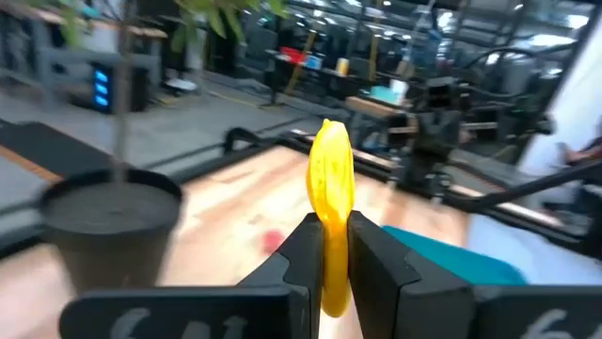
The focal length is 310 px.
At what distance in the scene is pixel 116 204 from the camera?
281mm

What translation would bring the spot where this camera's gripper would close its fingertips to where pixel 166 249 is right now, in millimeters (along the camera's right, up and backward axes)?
(-144, -55, -185)

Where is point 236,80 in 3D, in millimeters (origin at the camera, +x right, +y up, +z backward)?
(-1099, 1495, -4947)

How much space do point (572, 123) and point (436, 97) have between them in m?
3.895

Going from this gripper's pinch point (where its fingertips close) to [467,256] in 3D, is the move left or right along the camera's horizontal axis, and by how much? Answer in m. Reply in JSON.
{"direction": "right", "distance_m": 0.208}

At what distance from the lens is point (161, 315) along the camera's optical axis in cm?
3.6

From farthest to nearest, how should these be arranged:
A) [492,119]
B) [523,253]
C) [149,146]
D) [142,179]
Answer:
[149,146], [523,253], [492,119], [142,179]

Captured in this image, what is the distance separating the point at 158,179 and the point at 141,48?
3.862 metres

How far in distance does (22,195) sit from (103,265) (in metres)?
2.040

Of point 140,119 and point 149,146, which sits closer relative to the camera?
point 149,146

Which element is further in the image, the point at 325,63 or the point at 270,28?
the point at 270,28

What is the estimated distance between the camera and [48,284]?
29.7 cm

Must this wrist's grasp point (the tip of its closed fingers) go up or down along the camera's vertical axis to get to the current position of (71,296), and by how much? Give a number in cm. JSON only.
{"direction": "down", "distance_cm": 10.0}

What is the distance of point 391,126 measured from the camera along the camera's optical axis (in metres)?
0.579

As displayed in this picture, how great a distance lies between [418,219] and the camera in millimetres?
610

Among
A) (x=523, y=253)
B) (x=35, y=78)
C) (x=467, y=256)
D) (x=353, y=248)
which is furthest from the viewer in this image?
(x=35, y=78)

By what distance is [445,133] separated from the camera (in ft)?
1.663

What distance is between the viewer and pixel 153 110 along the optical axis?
336.9 centimetres

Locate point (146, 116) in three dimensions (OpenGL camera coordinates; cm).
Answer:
(-164.7, 58.6, -316.0)

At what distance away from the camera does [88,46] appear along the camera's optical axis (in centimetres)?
286.5

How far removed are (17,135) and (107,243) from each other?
2.815 m

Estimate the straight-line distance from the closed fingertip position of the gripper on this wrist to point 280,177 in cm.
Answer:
53.8

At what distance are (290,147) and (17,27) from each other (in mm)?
3492

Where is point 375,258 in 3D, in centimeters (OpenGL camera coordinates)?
(1.7, -2.0, -7.1)

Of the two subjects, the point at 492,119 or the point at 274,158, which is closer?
the point at 492,119

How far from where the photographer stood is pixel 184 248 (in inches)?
15.28

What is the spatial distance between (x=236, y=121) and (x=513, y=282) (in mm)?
3550
